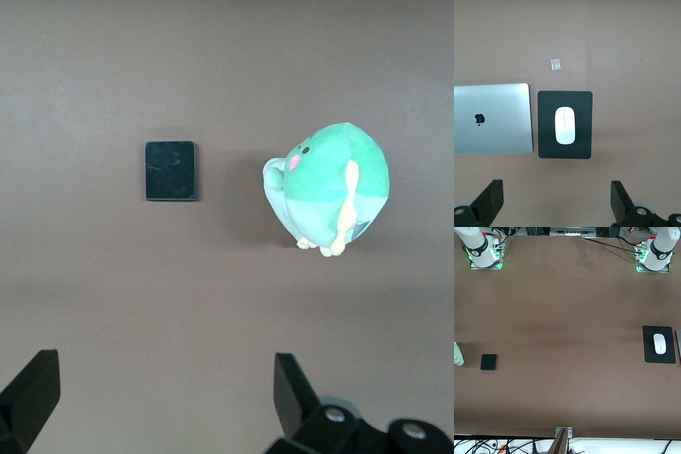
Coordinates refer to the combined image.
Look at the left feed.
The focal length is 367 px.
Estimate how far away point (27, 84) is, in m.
0.53
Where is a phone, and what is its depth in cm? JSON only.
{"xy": [171, 171], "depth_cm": 52.0}
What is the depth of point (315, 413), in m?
0.11
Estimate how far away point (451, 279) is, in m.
0.52
